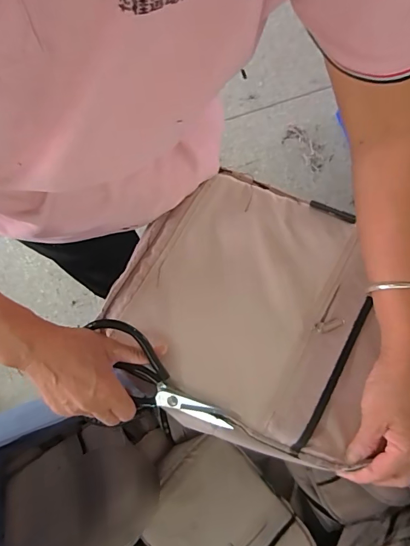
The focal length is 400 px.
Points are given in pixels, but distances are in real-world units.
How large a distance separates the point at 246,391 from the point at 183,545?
0.611 meters

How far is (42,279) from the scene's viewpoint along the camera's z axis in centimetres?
121.2

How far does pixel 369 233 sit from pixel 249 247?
0.479 feet

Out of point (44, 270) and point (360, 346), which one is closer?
point (360, 346)

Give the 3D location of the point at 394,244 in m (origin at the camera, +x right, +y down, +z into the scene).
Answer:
(0.174, -0.025, 0.364)

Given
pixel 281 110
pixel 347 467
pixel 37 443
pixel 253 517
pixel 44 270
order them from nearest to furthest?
pixel 347 467 < pixel 253 517 < pixel 37 443 < pixel 44 270 < pixel 281 110

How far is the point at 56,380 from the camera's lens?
375mm

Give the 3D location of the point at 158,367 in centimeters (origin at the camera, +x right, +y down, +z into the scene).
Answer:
(-4.8, 9.9, 41.2)

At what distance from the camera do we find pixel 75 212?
0.408 meters

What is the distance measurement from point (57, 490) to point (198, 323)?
2.287 feet

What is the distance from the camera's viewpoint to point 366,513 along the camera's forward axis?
0.846 meters

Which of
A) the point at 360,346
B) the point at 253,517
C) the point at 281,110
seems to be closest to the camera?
the point at 360,346

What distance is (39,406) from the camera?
0.483 meters

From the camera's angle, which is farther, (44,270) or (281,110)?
(281,110)

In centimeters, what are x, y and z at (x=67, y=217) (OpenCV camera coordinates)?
(-13.8, -5.4, 41.0)

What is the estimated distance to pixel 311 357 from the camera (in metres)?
0.434

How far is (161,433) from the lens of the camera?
0.938 meters

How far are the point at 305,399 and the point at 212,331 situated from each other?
0.411 feet

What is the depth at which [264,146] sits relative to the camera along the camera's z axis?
137.2cm

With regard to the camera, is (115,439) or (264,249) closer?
(264,249)

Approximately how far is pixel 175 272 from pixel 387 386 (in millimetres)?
258

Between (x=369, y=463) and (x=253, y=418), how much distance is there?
4.75 inches

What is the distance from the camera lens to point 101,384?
378 millimetres
